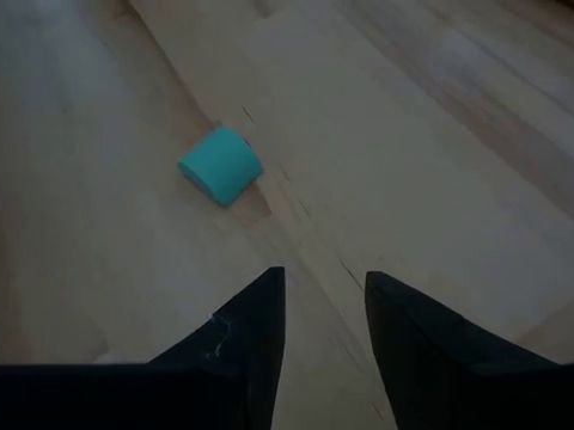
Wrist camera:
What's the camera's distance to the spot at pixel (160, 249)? 19.1 centimetres
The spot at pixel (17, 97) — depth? 26.0 centimetres
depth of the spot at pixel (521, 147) 19.4 centimetres
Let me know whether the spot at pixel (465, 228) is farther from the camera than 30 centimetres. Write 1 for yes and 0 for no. 0
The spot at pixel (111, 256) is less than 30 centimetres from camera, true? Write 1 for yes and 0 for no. 1
